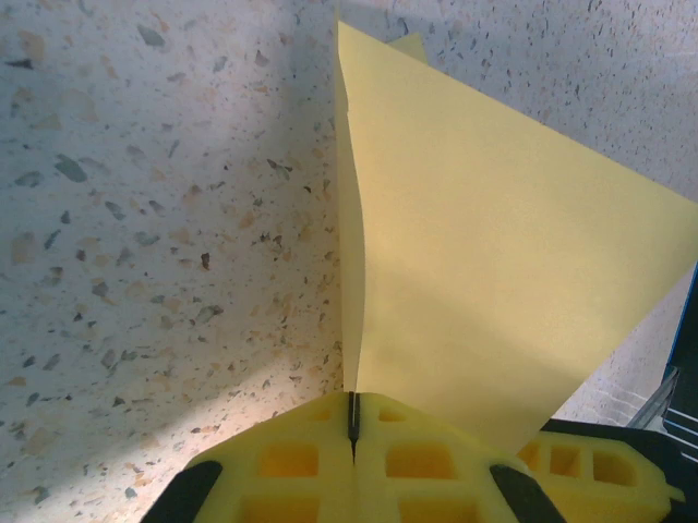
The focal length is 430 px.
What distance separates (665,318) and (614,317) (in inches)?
16.73

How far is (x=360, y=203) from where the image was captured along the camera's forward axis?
0.329 feet

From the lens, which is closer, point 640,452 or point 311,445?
point 311,445

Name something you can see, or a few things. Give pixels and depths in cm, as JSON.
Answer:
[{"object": "paper plane", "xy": [491, 251], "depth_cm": 10.0}]

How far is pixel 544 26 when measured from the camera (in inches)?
5.97

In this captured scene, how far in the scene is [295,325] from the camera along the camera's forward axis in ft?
0.360

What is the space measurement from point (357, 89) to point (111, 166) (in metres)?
0.054

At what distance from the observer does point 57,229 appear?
7.0 centimetres

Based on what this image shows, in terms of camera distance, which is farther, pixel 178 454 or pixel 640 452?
pixel 640 452

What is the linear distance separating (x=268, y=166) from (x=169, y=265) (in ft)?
0.097

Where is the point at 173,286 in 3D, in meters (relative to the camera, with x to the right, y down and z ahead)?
(-0.036, 0.005, 0.086)

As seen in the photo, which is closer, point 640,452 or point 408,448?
point 408,448

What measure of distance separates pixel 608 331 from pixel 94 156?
11.6cm

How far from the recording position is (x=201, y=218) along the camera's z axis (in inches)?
3.40

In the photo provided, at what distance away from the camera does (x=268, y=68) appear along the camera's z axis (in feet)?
0.287

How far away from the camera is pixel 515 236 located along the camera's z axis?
9.9 cm

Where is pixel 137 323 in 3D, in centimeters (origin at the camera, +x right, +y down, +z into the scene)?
(-4.2, 1.2, 8.3)

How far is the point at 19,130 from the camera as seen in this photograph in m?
0.064
